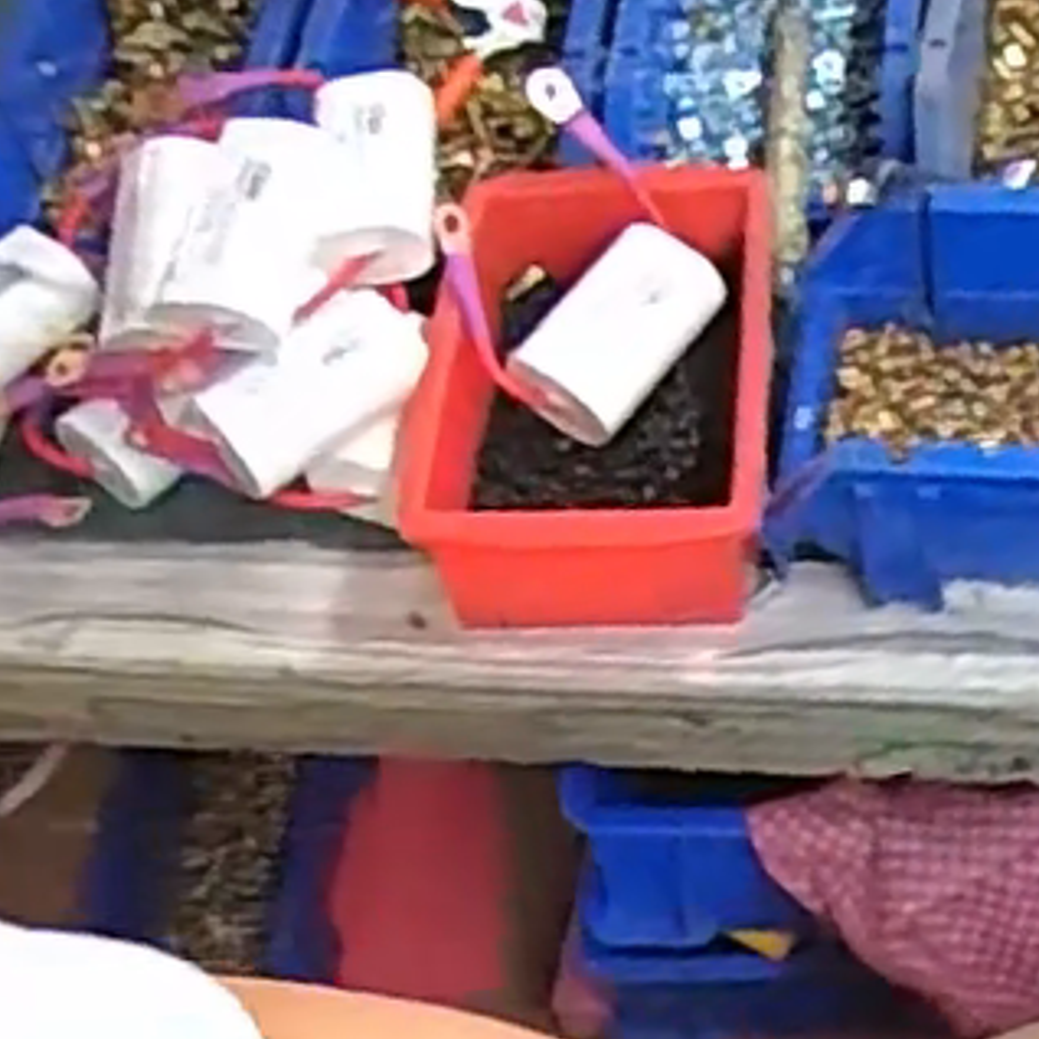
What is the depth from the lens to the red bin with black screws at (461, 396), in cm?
55.3
